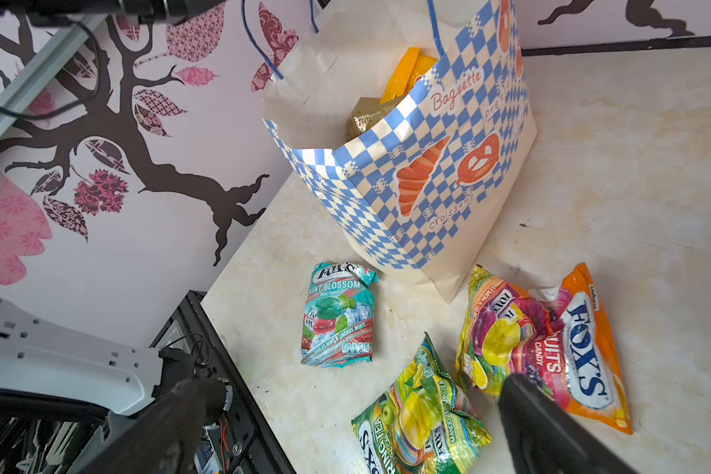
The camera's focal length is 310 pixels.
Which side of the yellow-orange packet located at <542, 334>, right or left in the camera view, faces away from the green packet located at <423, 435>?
Right.

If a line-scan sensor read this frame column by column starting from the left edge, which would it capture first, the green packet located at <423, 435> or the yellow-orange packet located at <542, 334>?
The green packet.

